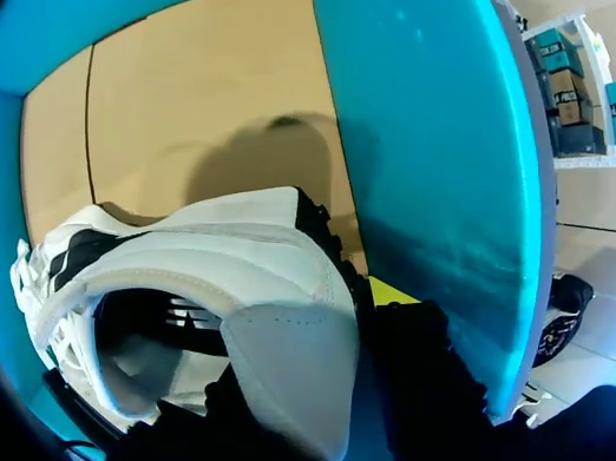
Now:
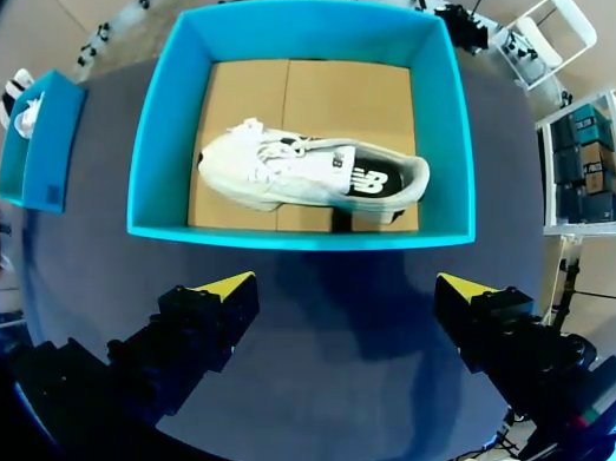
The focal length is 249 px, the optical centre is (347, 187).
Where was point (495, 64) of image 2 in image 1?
out of view
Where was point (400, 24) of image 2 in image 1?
out of view
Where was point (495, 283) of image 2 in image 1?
hidden
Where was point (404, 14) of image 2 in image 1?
out of view
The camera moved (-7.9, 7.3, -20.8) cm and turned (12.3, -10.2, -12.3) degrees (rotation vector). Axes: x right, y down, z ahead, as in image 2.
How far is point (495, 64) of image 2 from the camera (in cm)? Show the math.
In image 1: out of view, so can't triangulate
Estimated depth: about 144.6 cm
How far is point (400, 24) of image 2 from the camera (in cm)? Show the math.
In image 1: out of view, so can't triangulate
Estimated depth: about 29.2 cm
